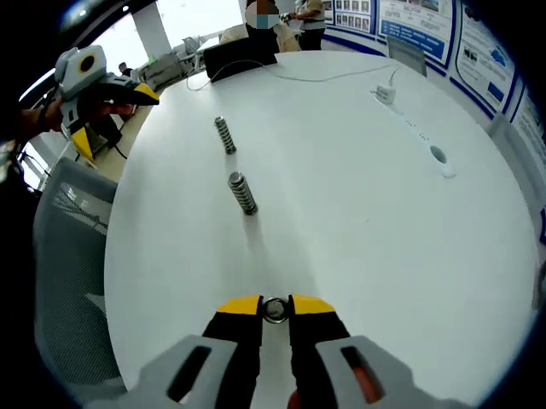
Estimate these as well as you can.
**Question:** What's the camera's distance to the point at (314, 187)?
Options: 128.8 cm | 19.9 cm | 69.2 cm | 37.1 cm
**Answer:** 19.9 cm

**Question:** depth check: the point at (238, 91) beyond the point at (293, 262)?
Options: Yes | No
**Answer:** Yes

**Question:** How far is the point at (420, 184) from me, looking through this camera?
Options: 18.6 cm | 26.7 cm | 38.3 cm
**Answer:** 18.6 cm

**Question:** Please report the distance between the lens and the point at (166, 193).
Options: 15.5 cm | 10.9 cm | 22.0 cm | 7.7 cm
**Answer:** 22.0 cm

